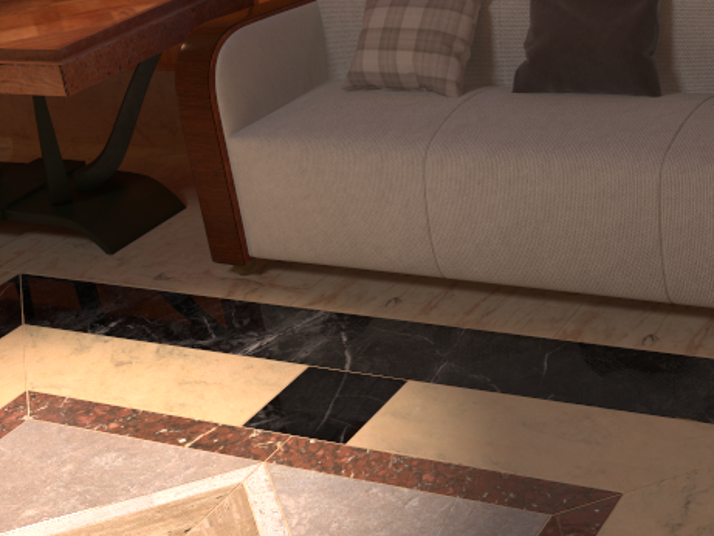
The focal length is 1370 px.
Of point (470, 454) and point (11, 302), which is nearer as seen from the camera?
point (470, 454)

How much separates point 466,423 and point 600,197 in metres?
0.53

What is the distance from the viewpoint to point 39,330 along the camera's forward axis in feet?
10.7

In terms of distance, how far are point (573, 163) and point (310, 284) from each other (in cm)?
79

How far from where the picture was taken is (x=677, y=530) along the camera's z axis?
7.08 feet

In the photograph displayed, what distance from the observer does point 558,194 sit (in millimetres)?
2741

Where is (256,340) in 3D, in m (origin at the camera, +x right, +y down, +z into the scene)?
(-0.22, 0.16, 3.03)

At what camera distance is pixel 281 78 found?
3.31m

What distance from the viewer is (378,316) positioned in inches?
119

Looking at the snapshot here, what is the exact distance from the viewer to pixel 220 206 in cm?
325

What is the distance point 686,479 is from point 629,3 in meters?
1.10

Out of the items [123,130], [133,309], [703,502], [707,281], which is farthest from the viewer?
[123,130]

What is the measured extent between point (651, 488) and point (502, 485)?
257 mm

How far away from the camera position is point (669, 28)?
290 centimetres

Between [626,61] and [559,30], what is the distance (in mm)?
171

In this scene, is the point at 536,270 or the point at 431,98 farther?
the point at 431,98

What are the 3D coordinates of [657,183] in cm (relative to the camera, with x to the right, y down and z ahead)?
(58, -16, 262)

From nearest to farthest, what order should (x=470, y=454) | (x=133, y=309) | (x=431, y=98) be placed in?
(x=470, y=454) → (x=431, y=98) → (x=133, y=309)

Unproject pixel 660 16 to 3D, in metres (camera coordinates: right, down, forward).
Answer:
(0.65, -0.54, 2.90)

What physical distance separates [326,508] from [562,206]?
80 cm

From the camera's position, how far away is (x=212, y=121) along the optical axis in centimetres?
314

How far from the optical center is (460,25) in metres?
3.07
